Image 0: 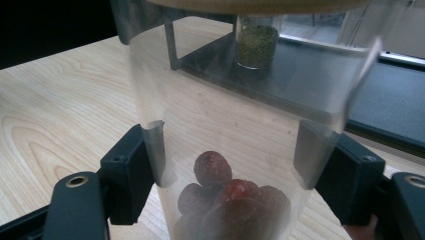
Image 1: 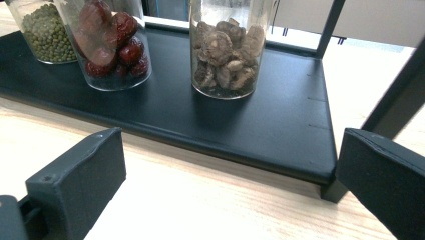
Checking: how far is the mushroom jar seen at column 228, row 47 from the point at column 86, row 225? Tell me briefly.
roughly 5.8 inches
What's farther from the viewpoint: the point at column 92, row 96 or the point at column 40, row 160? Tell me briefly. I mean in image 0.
The point at column 92, row 96, I'd say.
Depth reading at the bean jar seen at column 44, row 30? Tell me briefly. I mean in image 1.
It's about 8.3 inches away.
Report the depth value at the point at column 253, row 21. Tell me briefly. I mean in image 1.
The point at column 253, row 21 sits about 6.3 inches away.
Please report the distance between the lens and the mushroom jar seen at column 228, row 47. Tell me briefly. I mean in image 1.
About 6.7 inches.
